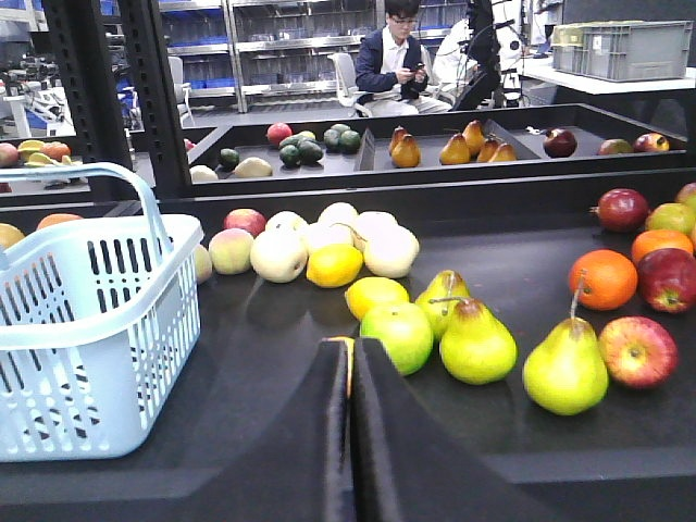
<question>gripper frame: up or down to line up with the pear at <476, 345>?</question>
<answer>Shift down.</answer>
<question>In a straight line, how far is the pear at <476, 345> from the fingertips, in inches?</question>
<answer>Close to 17.3 in.</answer>
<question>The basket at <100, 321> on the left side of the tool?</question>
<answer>yes</answer>
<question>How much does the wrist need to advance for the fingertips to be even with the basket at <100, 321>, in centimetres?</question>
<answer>Estimated 27.0 cm.</answer>
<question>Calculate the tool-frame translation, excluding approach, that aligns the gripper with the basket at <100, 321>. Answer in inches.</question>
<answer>Shift 7.4 in left and 5.3 in down.</answer>
